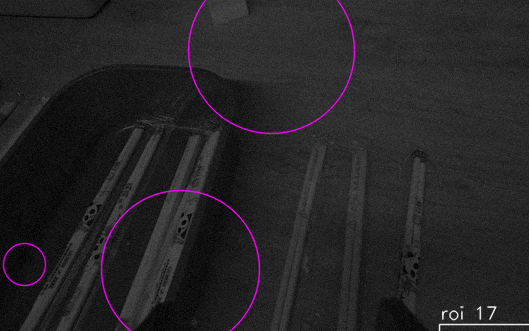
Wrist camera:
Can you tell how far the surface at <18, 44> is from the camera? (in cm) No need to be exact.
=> 44
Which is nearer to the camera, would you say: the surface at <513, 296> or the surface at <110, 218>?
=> surface at <513, 296>
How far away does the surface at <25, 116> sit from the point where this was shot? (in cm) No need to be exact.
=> 36
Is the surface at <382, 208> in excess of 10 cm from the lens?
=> yes
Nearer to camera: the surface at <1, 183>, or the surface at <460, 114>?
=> surface at <1, 183>
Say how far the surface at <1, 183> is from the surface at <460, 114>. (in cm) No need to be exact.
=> 38
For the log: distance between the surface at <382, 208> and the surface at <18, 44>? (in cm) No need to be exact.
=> 52
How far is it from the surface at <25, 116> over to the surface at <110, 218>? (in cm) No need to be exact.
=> 20
